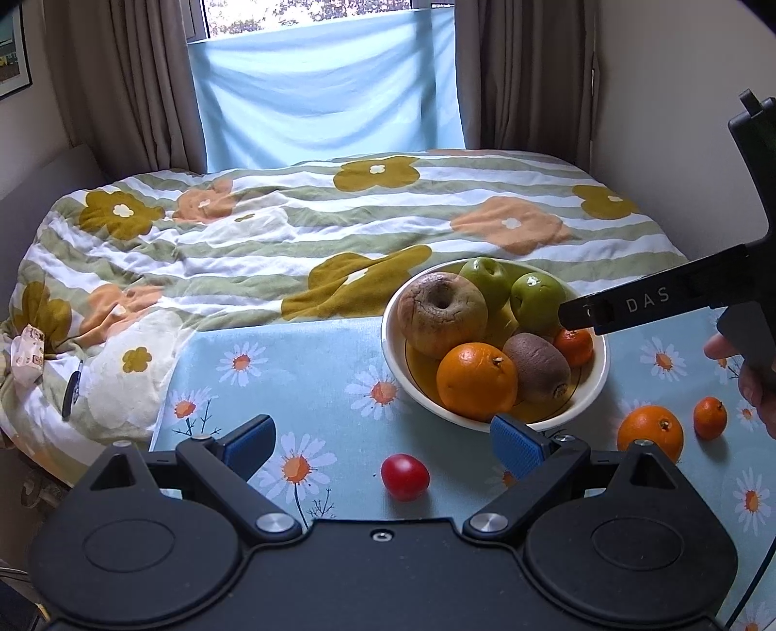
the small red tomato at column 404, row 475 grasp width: 0.030 m
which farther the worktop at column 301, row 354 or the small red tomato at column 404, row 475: the worktop
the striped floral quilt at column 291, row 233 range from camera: 0.862 m
